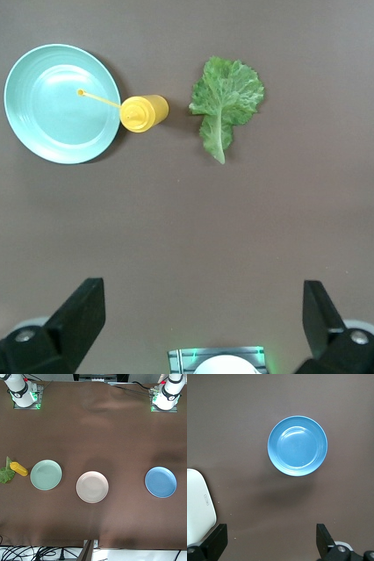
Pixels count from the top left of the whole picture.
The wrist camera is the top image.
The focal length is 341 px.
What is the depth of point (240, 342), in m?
0.692
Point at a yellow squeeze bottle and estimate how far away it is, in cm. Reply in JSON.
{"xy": [142, 113], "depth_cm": 44.3}
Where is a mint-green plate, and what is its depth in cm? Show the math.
Pixel: (60, 104)
Edge pixels: (62, 44), (62, 163)
Size in pixels = 163 − 44 = 119 px
True size ≈ 20.0 cm
Distance = focal length × true size ÷ size in pixels = 341 × 20.0 ÷ 119 = 57.3 cm
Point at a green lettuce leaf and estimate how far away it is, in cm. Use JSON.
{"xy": [226, 104], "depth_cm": 56.7}
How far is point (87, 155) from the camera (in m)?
0.590
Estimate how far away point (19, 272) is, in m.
0.666
